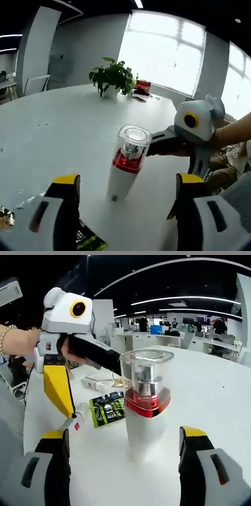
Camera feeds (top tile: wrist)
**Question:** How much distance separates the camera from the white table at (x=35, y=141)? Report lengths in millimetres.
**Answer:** Roughly 272 mm.

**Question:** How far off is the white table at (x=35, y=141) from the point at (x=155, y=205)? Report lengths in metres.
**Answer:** Roughly 0.395 m.

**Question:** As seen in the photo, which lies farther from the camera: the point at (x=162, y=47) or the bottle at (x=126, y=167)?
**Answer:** The point at (x=162, y=47).

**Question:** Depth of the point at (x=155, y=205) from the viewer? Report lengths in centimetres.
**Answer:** Roughly 19.4 cm.

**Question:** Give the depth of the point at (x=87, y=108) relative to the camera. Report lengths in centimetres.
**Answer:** Roughly 60.9 cm.

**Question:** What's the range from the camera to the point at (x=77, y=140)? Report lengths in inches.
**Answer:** Roughly 13.4 in.

